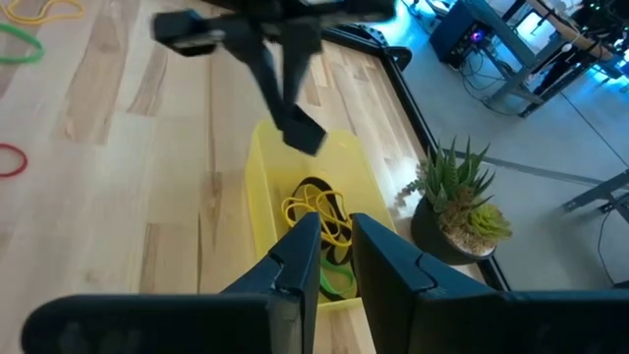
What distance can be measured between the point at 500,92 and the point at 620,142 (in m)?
1.920

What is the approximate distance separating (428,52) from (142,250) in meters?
3.546

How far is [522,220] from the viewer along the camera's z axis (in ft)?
7.050

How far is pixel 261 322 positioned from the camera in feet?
0.112

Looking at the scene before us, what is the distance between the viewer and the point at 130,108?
34.1 centimetres

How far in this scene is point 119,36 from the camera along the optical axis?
0.397 m

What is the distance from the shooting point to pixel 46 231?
0.243 metres

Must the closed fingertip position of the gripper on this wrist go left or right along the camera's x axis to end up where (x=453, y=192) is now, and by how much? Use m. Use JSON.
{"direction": "right", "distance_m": 0.142}

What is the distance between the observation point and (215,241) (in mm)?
296

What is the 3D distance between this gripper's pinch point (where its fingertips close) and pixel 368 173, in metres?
0.244

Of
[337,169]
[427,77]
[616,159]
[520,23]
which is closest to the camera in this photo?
[337,169]

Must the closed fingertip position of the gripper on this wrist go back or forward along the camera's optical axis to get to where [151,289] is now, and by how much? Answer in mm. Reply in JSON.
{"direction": "forward", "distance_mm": 142}

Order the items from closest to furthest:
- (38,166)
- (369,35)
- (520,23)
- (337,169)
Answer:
(38,166)
(337,169)
(369,35)
(520,23)

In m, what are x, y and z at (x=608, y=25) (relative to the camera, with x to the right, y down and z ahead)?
(2.400, -1.216, 2.577)

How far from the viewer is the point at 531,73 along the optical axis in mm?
2836

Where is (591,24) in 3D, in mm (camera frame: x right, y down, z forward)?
(2275, -1234, 2593)

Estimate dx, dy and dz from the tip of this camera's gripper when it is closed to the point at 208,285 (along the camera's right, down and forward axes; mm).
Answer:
(-99, 75, 162)

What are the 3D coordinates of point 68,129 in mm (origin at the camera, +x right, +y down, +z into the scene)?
(-231, -43, 298)

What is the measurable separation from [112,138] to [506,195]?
8.249ft

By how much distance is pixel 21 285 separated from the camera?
8.62 inches

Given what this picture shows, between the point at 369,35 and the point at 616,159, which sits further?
the point at 616,159

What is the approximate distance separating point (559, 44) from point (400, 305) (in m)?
3.511

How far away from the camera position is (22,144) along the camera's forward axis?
273mm

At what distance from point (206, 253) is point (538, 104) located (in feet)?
12.831

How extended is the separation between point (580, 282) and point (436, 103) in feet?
5.161

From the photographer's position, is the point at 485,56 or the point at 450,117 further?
the point at 485,56

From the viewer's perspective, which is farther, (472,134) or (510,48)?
(510,48)
